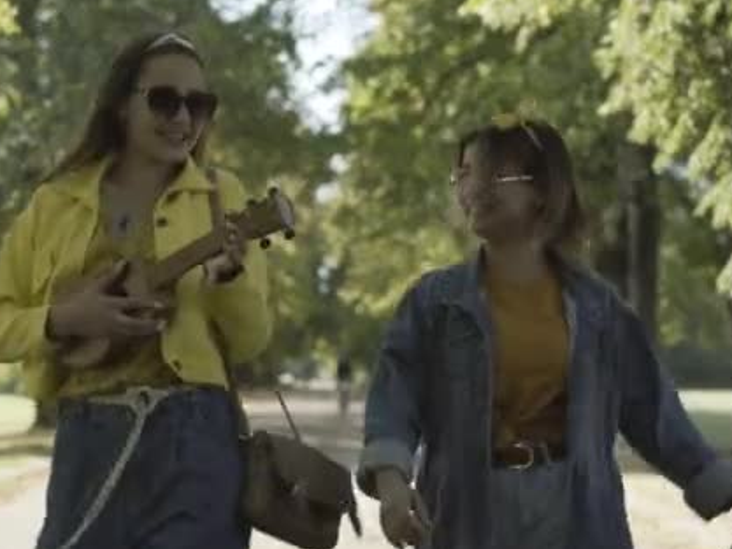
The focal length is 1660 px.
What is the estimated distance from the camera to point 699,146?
12521 millimetres

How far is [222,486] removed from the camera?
2981mm

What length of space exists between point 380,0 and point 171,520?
25494 mm

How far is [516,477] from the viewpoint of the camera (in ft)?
10.5

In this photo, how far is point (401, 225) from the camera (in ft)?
93.1

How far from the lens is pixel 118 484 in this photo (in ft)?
9.68

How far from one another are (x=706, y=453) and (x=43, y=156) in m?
21.6

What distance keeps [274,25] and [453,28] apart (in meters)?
3.44

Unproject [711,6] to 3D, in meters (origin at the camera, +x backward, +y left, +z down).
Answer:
(-11.36, -2.35, -1.83)

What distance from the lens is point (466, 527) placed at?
324 cm

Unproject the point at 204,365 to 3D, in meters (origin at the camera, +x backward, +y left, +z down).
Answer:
(-2.99, 0.29, 0.17)

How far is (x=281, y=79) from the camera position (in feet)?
87.2

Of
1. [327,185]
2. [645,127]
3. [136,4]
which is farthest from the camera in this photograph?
[327,185]

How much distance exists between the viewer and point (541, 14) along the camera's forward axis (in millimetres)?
13609

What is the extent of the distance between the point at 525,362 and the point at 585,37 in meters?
18.0

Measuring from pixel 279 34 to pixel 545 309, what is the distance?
23264 millimetres

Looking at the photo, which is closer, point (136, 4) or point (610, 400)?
point (610, 400)

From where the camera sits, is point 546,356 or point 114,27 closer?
point 546,356

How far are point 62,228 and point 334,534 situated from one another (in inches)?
30.5

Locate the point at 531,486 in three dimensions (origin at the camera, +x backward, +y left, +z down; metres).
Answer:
(-3.19, -0.32, 0.41)

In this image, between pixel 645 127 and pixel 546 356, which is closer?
pixel 546 356

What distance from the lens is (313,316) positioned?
242 feet

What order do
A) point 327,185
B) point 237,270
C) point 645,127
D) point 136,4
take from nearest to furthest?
1. point 237,270
2. point 645,127
3. point 136,4
4. point 327,185
